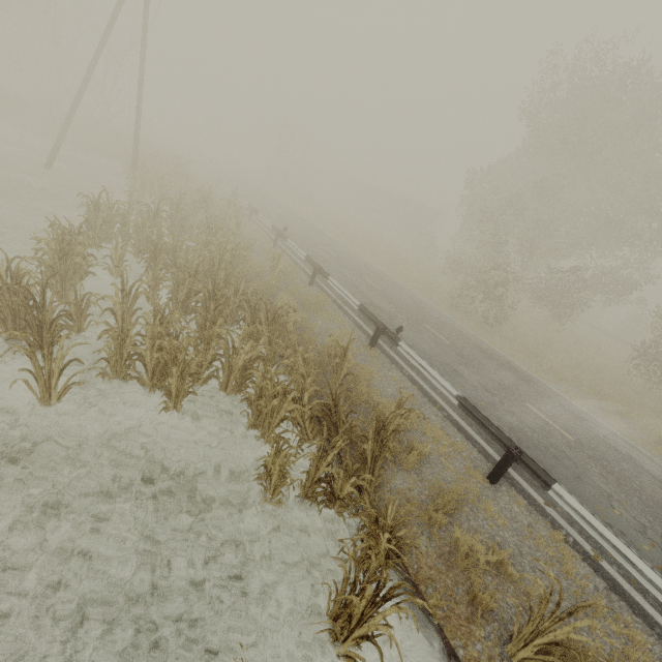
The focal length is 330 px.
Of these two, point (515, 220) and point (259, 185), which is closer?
point (515, 220)

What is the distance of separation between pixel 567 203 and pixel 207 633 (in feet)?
84.2

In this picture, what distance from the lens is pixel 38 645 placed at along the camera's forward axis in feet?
10.9

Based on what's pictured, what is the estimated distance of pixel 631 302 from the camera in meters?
19.6

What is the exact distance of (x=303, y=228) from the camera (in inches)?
999

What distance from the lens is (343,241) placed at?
2831cm

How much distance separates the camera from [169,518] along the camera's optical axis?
4738mm

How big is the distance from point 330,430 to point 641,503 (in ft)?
25.8

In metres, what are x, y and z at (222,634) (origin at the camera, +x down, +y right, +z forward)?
(3.54, -1.26, 3.86)

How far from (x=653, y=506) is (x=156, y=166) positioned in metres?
28.3

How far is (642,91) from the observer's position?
16469 mm

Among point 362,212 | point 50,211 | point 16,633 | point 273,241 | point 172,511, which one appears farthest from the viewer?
point 362,212

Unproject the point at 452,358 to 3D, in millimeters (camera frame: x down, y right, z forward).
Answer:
(988, 4380, 11930)

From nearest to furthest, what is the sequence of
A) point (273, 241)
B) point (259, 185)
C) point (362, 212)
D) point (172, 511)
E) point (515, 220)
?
point (172, 511)
point (273, 241)
point (515, 220)
point (259, 185)
point (362, 212)

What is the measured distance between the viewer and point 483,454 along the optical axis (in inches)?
304

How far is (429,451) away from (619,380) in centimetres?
1670

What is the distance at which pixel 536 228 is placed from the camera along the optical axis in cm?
2016

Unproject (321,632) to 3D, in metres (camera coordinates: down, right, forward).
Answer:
(3.44, -0.11, 3.78)

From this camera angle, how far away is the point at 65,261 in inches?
293

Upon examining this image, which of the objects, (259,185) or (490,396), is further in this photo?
(259,185)

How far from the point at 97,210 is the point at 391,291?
1284 centimetres
